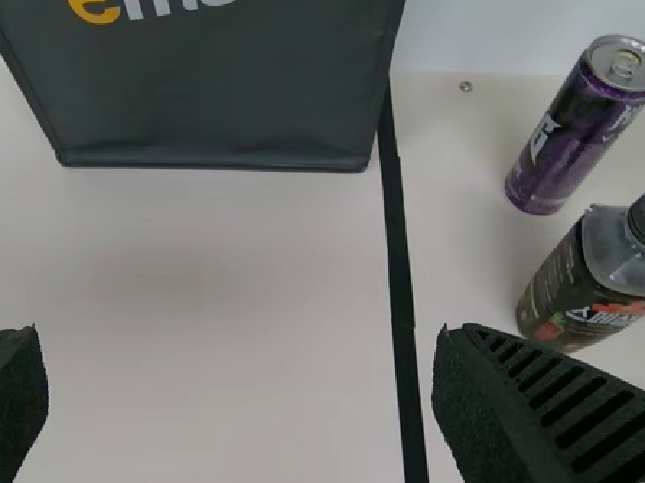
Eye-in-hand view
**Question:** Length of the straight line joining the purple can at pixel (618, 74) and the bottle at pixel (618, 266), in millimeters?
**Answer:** 145 mm

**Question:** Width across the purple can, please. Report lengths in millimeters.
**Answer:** 54 mm

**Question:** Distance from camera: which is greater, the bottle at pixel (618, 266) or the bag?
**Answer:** the bag

